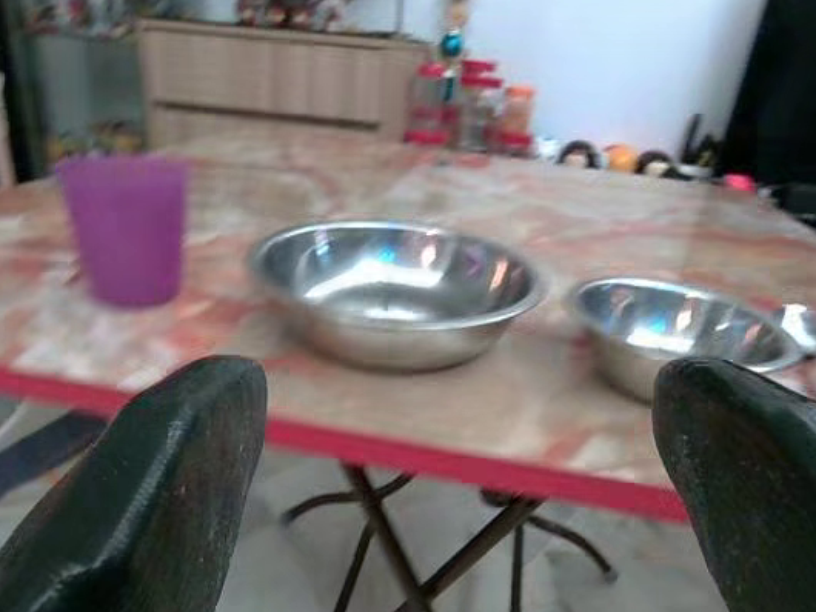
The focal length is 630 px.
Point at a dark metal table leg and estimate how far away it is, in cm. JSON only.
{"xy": [379, 523], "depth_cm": 67.5}
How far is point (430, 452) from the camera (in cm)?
28.9
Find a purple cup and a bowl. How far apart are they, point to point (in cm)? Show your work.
Purple cup: pixel (130, 257), depth: about 38.0 cm
Bowl: pixel (384, 296), depth: about 41.5 cm
Gap across the image: about 15.4 cm
Depth gap = 41.5 - 38.0 = 3.5 cm
Total distance = sqrt(gap across the image^2 + depth gap^2) = sqrt(15.4^2 + 3.5^2) = 15.8 cm
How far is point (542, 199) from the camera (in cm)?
79.2
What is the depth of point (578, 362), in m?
0.37
